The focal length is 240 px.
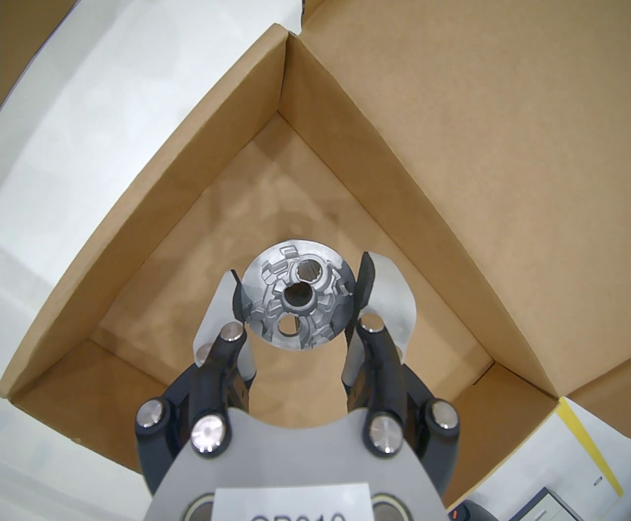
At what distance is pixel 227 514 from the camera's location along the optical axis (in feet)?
0.140

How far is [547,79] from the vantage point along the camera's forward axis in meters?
0.091

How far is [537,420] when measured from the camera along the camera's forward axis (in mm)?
182

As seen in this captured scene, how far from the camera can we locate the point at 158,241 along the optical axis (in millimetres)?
146

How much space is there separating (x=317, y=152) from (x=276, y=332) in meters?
0.114

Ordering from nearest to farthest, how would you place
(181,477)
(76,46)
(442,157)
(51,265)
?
(181,477) → (442,157) → (76,46) → (51,265)

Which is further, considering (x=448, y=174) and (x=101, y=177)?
(x=101, y=177)

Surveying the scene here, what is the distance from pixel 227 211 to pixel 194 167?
2.07 inches

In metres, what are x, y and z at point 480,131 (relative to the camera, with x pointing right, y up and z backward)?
(0.075, 0.055, -0.098)

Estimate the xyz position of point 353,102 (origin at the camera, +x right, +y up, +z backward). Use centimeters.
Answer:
(1.7, 6.2, -9.3)

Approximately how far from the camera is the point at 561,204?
112 millimetres

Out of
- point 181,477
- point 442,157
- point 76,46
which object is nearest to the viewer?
point 181,477

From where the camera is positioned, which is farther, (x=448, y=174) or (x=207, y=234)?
(x=207, y=234)

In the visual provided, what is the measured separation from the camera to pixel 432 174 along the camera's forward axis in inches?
4.15

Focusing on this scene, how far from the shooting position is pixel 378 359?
0.074 metres

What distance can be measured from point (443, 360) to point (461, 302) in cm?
8.1

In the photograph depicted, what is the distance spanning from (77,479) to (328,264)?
0.320m

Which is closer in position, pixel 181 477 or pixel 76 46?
pixel 181 477

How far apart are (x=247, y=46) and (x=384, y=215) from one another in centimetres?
14.2

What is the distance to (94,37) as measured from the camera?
0.417 ft

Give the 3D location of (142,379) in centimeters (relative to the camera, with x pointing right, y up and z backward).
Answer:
(-12.0, -8.7, -16.4)

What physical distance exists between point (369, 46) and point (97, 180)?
17.6 cm

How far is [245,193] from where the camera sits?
0.524 feet
